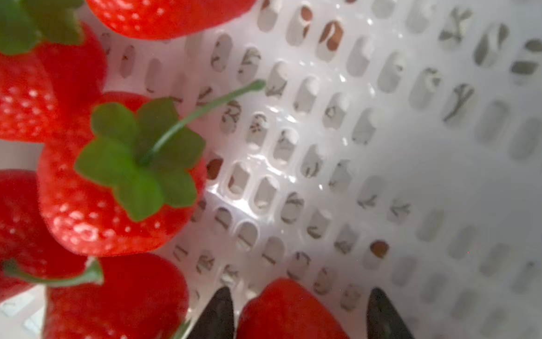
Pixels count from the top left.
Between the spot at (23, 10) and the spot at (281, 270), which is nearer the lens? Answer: The nearer one is the spot at (23, 10).
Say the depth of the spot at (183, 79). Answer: Approximately 104 millimetres.
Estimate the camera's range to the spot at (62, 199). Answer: 77 millimetres or so.
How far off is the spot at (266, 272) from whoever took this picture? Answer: Roughly 113 millimetres from the viewpoint.
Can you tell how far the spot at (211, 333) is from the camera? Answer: 78 millimetres.
